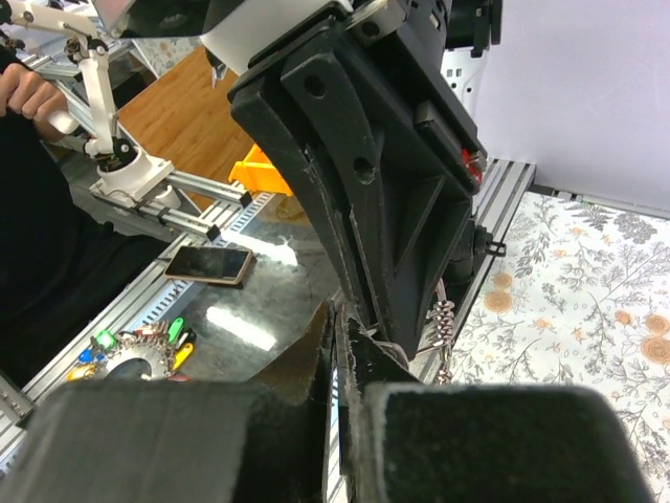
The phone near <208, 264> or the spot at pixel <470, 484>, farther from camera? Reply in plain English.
The farther one is the phone near <208, 264>.
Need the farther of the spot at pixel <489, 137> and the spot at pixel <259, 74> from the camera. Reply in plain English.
The spot at pixel <489, 137> is further.
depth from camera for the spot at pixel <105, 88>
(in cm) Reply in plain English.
Approximately 85.4 cm.
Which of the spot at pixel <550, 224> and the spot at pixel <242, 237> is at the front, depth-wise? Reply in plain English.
Should be the spot at pixel <550, 224>.
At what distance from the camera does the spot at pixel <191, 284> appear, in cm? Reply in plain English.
The camera is 75.7 cm from the spot at pixel <191, 284>.
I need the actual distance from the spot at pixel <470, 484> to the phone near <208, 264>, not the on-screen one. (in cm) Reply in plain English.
It's about 78.0 cm.
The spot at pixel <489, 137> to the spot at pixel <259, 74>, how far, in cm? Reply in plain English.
Roughly 74.5 cm in a straight line.
